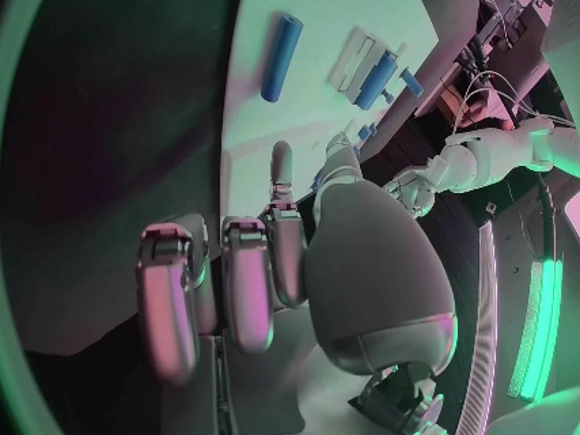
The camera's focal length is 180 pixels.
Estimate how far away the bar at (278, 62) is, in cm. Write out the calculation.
True size ≈ 4.8 cm
Edge pixels: (266, 99), (294, 17)
Size in pixels = √((294 − 266)² + (99 − 17)²) = 87 px
Distance = focal length × true size ÷ size in pixels = 180 × 4.8 ÷ 87 = 9.9 cm
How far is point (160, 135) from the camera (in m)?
0.10
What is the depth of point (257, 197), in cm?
26.5
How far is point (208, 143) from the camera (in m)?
0.13
